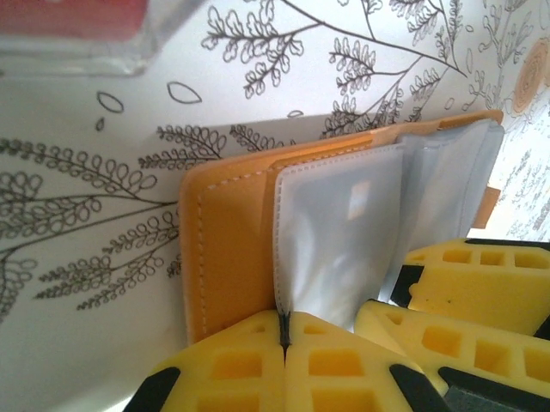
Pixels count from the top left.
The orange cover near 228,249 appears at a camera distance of 7.5 cm.
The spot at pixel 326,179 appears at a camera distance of 8.6 cm.
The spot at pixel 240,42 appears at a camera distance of 6.6 cm.
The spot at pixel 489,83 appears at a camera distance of 14.9 cm.
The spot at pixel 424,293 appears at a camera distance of 13.1 cm.
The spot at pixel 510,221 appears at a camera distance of 27.9 cm.
